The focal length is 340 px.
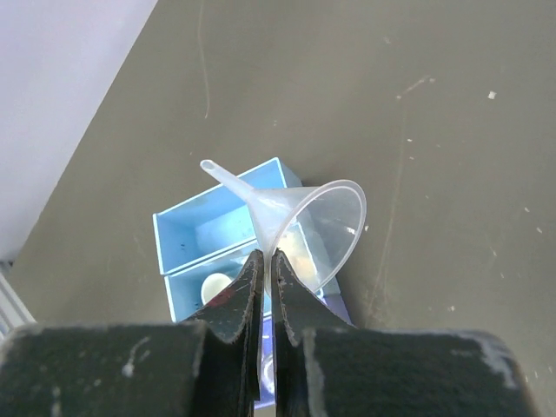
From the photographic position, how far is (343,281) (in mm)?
372

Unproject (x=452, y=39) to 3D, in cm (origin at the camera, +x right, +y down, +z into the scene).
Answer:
(19.4, -19.1, 37.4)

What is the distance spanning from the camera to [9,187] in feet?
1.979

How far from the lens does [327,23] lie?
0.443m

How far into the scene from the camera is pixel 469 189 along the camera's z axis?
339mm

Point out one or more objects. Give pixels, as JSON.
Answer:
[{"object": "clear funnel", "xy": [317, 228]}]

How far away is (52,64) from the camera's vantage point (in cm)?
56.1

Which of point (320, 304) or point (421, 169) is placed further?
point (421, 169)

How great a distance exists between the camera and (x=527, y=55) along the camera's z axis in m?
0.341

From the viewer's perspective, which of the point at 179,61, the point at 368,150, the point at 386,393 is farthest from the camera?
the point at 179,61

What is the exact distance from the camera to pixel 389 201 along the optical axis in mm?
368

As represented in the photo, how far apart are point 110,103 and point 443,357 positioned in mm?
667

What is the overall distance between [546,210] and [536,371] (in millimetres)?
142

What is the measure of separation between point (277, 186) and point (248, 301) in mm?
320

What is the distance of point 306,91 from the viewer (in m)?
0.436

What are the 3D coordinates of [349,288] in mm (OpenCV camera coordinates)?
(78, 84, 368)

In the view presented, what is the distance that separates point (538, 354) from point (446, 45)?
1.057ft

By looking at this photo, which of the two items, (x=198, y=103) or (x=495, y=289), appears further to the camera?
(x=198, y=103)
